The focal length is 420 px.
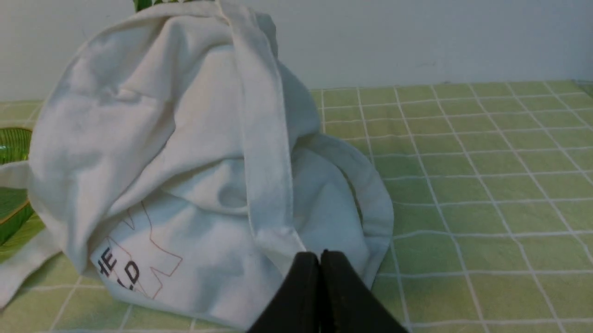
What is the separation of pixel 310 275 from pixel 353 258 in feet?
0.597

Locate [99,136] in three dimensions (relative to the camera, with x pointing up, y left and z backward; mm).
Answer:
(22, 120, -247)

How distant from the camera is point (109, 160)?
24.8 centimetres

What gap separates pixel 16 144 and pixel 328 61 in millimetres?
367

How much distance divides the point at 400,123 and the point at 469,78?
0.461 feet

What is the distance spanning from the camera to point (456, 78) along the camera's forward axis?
564 mm

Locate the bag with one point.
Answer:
(185, 152)

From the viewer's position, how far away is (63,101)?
0.243 metres

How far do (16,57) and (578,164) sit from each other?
0.672m

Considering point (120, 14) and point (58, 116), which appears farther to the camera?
point (120, 14)

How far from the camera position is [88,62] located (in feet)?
0.793

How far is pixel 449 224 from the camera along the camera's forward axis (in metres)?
0.359

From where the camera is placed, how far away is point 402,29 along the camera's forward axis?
0.523 meters

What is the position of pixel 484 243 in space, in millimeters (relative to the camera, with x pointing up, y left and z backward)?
(-56, -144, -339)

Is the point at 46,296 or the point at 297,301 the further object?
the point at 46,296

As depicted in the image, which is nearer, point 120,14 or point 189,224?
point 189,224

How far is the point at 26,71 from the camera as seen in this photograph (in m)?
0.559

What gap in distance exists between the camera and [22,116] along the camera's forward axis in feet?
1.833
